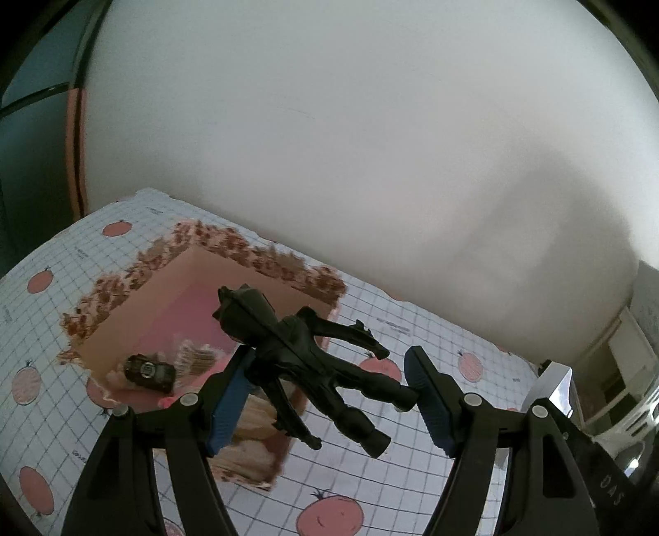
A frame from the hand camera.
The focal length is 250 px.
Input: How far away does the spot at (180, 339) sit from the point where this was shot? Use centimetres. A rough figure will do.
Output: 28 centimeters, roughly.
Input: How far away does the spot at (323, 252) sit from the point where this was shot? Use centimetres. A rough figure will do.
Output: 57 centimeters, roughly.
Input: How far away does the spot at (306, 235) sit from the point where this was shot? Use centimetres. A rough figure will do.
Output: 56 centimeters, roughly.
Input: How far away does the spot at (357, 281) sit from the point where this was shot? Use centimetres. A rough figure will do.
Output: 49 centimeters, roughly.
